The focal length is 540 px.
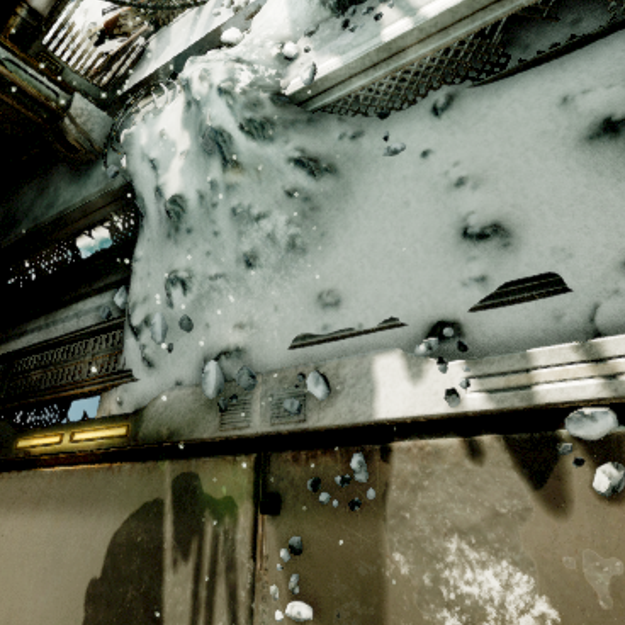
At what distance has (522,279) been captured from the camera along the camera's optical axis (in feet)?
8.18

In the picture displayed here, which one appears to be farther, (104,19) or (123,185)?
(104,19)

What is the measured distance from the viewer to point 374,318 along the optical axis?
2832mm

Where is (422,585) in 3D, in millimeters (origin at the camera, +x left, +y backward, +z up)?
(-400, -2348, -1034)

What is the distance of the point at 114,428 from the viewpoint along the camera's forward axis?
3.64m

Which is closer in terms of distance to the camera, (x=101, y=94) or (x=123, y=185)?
(x=123, y=185)

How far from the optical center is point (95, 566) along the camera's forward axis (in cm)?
336

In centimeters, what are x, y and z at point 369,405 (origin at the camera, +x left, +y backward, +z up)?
(-25, -268, -41)

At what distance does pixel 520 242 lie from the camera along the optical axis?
253 centimetres

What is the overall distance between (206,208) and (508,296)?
6.23 feet

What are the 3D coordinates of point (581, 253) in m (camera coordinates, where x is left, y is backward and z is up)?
(-1.08, -2.39, 0.26)

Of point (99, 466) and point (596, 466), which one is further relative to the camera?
point (99, 466)

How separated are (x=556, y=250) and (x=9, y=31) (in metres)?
4.28

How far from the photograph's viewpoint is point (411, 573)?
7.82 ft

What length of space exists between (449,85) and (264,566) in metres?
2.60

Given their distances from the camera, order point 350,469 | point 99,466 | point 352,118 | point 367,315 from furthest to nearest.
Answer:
point 99,466, point 352,118, point 367,315, point 350,469

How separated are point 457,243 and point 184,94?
84.8 inches

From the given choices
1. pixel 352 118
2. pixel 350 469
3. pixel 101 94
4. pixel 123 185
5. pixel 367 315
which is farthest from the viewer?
pixel 101 94

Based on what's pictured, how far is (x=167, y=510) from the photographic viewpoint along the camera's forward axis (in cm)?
320

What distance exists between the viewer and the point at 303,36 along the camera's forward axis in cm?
335

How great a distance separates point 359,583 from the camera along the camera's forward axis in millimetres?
2481

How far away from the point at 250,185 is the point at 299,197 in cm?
35

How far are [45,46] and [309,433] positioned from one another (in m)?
3.83
